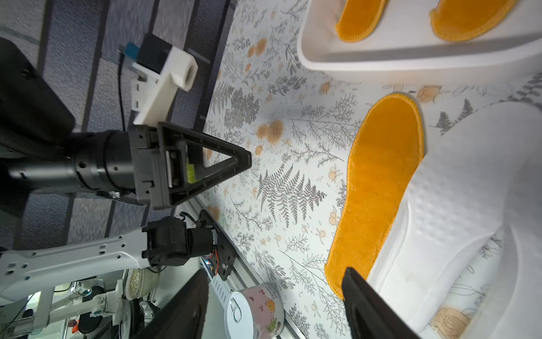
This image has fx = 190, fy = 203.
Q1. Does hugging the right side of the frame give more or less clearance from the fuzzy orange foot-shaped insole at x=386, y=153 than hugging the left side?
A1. Less

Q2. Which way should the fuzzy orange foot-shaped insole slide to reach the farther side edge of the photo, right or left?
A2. Left

